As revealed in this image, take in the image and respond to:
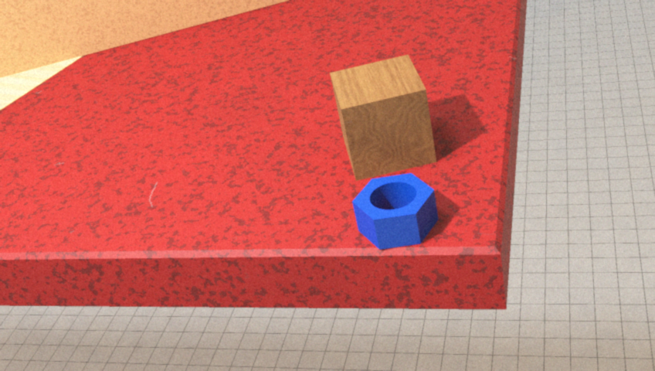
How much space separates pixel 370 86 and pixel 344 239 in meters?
0.06

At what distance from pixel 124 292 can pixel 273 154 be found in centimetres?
8.6

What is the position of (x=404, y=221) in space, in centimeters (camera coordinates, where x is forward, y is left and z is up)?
(29.3, -2.7, -1.2)

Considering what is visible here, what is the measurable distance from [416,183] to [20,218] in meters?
0.18

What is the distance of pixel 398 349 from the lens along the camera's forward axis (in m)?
1.33

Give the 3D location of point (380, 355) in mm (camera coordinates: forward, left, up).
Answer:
(1333, -83, -267)

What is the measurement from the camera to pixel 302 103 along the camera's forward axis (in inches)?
15.91

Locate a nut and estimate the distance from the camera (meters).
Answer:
(397, 221), 0.293 meters

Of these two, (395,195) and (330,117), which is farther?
(330,117)

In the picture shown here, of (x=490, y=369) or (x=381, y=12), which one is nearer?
(x=381, y=12)

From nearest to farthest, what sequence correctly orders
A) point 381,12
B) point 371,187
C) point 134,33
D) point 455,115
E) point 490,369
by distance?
1. point 371,187
2. point 455,115
3. point 381,12
4. point 134,33
5. point 490,369

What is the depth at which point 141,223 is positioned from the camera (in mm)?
345

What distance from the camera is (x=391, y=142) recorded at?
1.092 feet

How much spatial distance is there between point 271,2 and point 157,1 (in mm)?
69

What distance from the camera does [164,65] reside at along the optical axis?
0.47 m

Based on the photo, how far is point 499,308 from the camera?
11.95 inches

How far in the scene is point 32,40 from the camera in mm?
498

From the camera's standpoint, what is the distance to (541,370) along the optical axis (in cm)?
124.5
